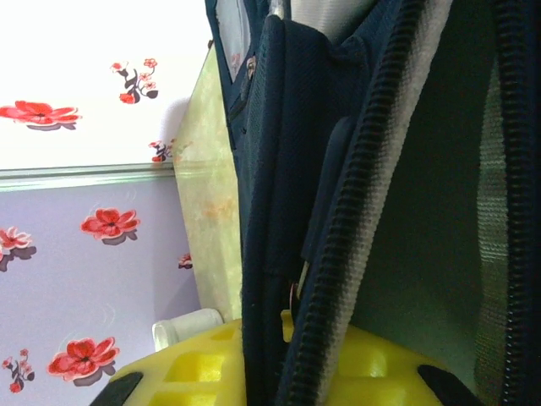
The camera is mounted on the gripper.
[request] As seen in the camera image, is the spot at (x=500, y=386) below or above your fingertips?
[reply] In the camera image, the spot at (x=500, y=386) is below the fingertips.
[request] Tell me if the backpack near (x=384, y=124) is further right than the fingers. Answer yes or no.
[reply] Yes
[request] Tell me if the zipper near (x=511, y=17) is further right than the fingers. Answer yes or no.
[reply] Yes
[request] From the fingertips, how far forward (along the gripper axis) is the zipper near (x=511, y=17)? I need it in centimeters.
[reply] I'd say 2.0 cm.
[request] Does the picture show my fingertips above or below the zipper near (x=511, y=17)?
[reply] The fingertips appear below the zipper near (x=511, y=17) in the picture.
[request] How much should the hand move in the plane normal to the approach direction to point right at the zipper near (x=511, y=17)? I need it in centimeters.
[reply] You'd move 5.5 cm right and 8.0 cm up.
